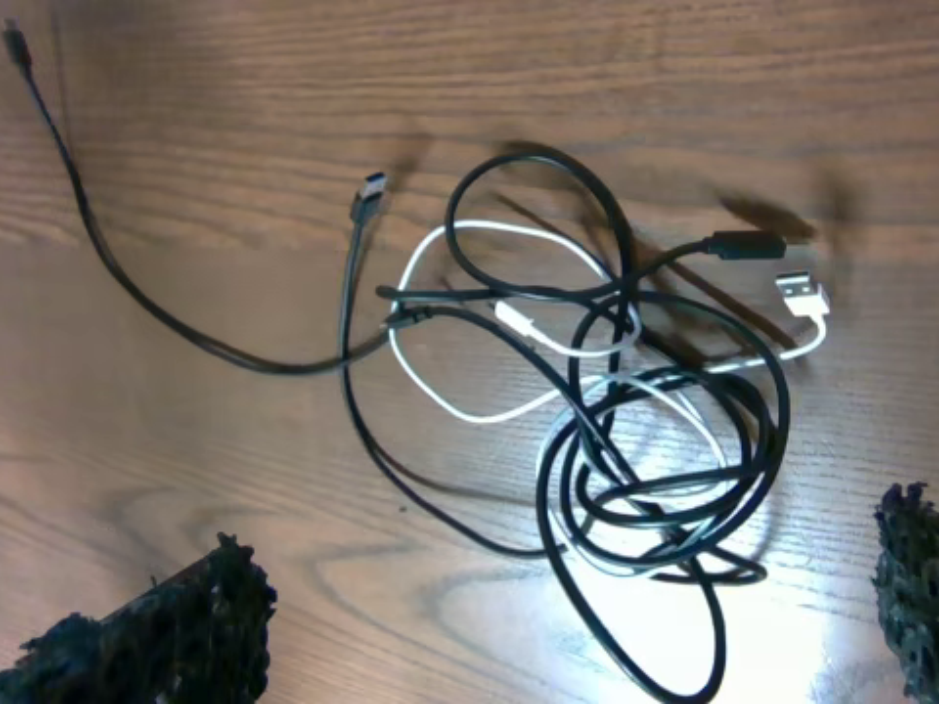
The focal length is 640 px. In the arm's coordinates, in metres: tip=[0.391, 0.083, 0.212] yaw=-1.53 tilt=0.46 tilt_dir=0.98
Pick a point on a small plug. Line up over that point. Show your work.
Small plug: pixel (806, 300)
Where the gripper would land: (724, 353)
Error right in the image ~ 0.034 m
Error up in the image ~ 0.030 m
Image right, in the arm's axes = (cos(yaw), sin(yaw)) = (cos(-1.53), sin(-1.53)) = (0.041, -0.999)
Image up, in the arm's axes = (-sin(yaw), cos(yaw)) = (0.999, 0.041)
Move = error right * image right + error up * image up = 0.034 * (0.041, -0.999) + 0.030 * (0.999, 0.041) = (0.031, -0.033) m
Goal = tip + move = (0.391, 0.083) + (0.031, -0.033) = (0.422, 0.050) m
Distance to move = sqrt(0.031**2 + (-0.033)**2) = 0.045 m
Lined up to begin with (within 0.02 m)? 0.045 >= 0.02, so no
